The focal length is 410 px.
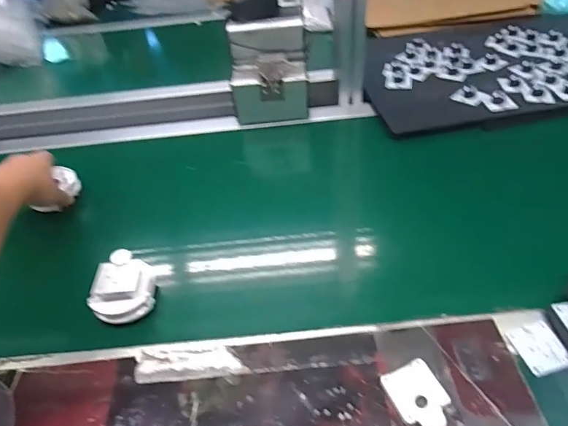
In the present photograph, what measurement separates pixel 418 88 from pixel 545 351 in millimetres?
497

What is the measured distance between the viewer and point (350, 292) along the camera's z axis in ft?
3.340

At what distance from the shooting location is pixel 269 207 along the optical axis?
101.5 centimetres

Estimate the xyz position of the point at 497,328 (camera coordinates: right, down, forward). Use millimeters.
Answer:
(210, 113, 405)

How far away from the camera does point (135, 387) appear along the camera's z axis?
0.399 m

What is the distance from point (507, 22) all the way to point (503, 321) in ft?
2.467

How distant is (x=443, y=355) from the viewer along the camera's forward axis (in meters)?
0.389

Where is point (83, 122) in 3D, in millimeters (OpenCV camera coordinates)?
(-388, -174, 802)

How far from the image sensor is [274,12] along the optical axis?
694mm

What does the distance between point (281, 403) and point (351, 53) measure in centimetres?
54.9

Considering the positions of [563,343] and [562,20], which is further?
[562,20]

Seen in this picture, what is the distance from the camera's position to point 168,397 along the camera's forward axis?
0.387m

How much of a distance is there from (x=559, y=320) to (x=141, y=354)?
0.415 m

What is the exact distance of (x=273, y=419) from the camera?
1.200 feet

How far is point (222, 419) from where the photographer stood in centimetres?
36.8

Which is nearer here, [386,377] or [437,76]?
[386,377]

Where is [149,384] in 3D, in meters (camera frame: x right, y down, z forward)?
(-0.130, 0.166, 0.401)

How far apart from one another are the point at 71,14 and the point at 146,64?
290mm

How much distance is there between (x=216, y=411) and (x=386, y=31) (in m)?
0.874

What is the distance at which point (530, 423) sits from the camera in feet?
1.122

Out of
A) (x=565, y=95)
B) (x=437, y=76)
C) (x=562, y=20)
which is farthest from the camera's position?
(x=562, y=20)

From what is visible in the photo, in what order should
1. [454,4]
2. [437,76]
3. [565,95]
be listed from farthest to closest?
[454,4], [437,76], [565,95]
